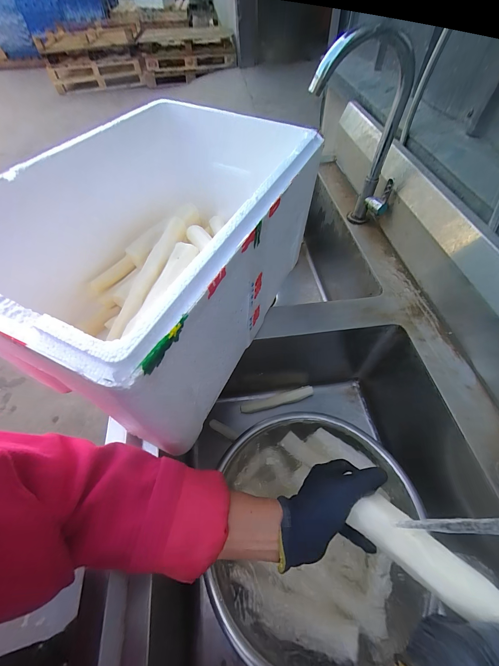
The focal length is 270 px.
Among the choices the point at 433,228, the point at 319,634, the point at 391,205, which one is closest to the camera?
the point at 319,634

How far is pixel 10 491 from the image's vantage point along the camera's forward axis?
0.553 feet

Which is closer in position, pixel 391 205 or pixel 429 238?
pixel 429 238

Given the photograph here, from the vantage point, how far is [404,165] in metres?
0.59

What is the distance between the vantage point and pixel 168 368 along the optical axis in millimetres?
208

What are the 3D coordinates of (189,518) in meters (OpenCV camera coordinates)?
(-0.054, 0.166, 0.245)

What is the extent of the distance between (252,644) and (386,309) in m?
0.54

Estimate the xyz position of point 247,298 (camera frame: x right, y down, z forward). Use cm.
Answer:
(-0.2, -4.4, 34.2)

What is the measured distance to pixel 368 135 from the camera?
2.331ft

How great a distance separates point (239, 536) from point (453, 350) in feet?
1.41

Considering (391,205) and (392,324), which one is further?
(391,205)

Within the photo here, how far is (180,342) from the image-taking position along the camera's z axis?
0.21m

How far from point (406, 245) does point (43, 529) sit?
68.9cm

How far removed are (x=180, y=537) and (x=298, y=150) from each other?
0.46 meters

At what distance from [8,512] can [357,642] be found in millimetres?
459

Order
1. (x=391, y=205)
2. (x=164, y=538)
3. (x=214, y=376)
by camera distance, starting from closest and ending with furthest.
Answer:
(x=164, y=538)
(x=214, y=376)
(x=391, y=205)

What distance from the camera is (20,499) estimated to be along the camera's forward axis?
0.577 feet

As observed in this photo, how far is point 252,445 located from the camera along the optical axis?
1.670 feet

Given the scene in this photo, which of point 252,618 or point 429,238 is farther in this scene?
point 429,238

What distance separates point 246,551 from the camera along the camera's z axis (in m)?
0.26

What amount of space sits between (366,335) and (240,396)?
31.4cm

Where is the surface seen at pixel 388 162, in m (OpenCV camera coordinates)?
(0.308, -0.378, 0.605)

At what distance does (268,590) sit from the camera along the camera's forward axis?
402 mm
